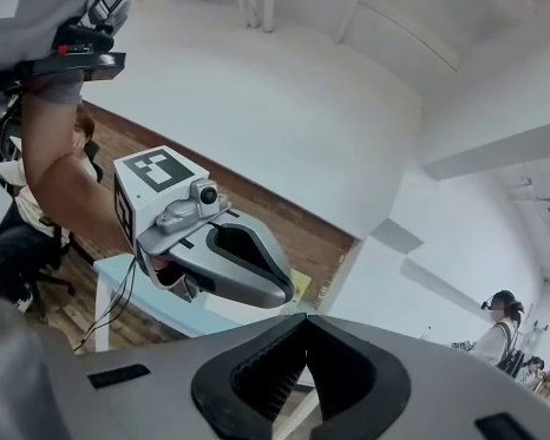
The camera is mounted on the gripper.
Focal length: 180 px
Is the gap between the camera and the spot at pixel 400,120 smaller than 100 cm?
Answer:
No.
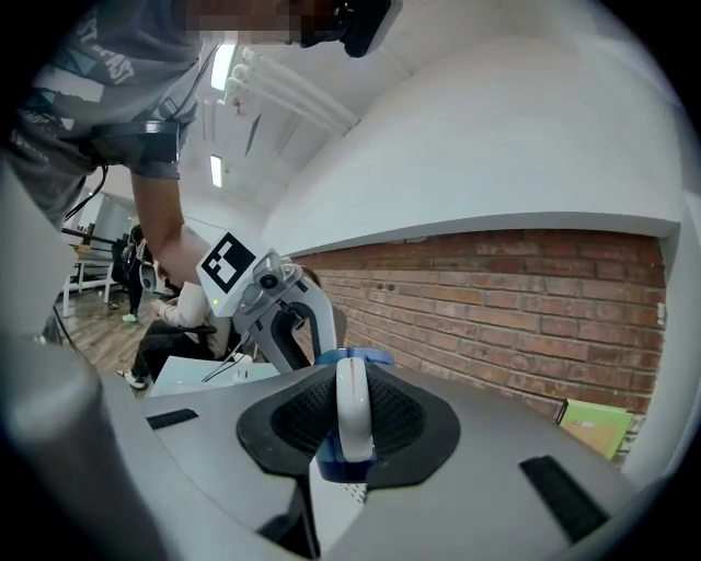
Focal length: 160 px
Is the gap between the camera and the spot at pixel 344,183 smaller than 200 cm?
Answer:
Yes.
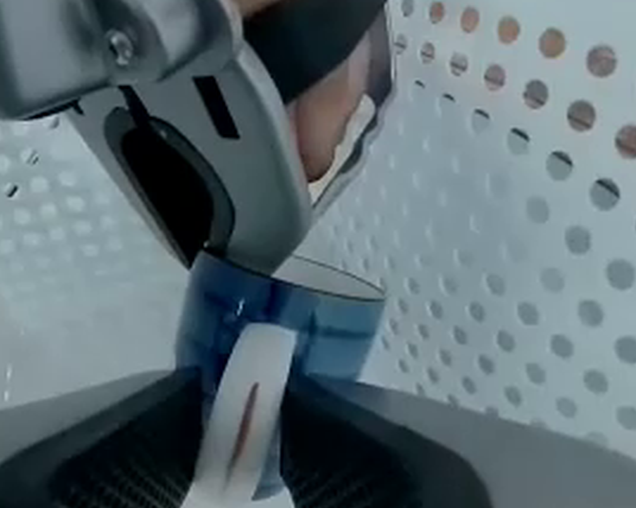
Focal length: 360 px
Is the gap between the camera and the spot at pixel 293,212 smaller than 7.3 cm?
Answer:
No.
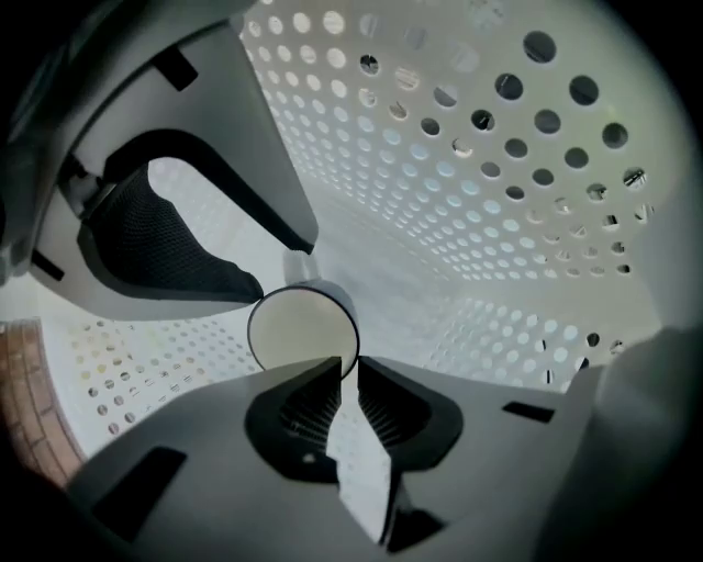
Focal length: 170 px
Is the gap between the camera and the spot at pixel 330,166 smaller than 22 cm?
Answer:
Yes.
